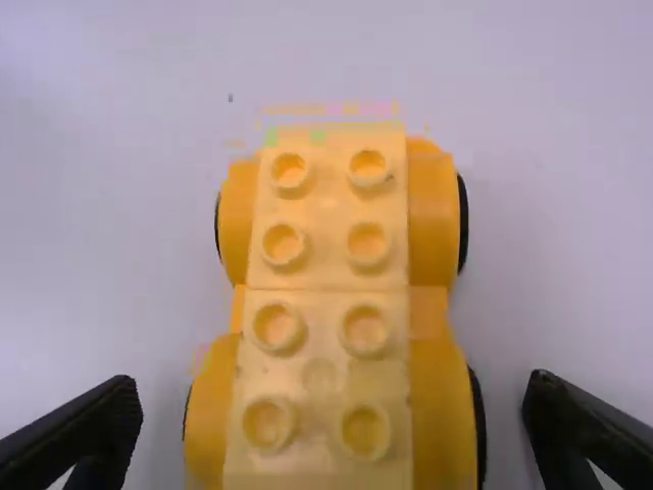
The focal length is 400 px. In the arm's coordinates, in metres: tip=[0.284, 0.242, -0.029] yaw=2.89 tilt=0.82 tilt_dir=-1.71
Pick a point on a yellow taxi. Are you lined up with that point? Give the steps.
Yellow taxi: pixel (327, 306)
Spot straight below the gripper: (330, 396)
Gap right in the image ≈ 0.002 m
Gap up in the image ≈ 0.015 m
Image right, in the arm's axes = (cos(yaw), sin(yaw)) = (cos(2.89), sin(2.89)) = (-0.969, 0.249)
Image up, in the arm's axes = (-sin(yaw), cos(yaw)) = (-0.249, -0.969)
Move = gap right × image right + gap up × image up = 0.002 × (-0.969, 0.249) + 0.015 × (-0.249, -0.969) = (-0.006, -0.014) m
Target = tip + move = (0.284, 0.242) + (-0.006, -0.014) = (0.278, 0.228) m
Distance to move = √((-0.006)² + (-0.014)²) = 0.015 m
Lined up (within 0.02 m)? 0.015 < 0.02, so yes
